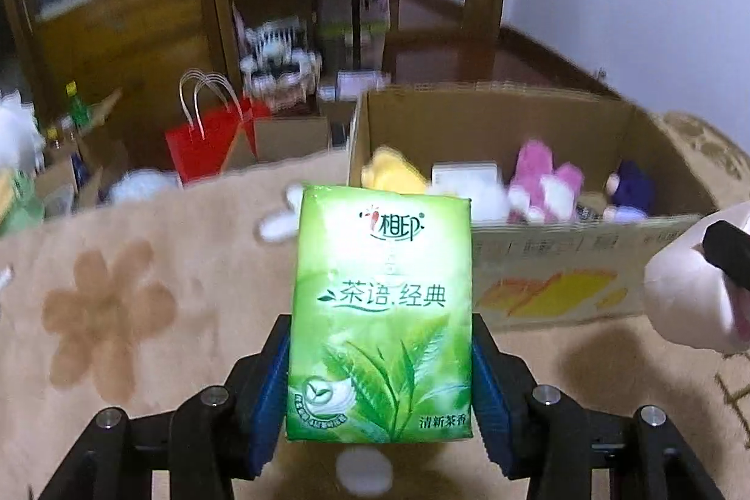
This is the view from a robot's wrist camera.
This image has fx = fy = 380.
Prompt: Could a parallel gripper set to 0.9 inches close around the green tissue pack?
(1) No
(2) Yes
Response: 1

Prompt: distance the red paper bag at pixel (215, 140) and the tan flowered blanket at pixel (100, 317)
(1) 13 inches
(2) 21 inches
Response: 2

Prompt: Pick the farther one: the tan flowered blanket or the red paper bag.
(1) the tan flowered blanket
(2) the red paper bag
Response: 2

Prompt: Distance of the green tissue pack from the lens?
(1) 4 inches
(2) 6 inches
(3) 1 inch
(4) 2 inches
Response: 1

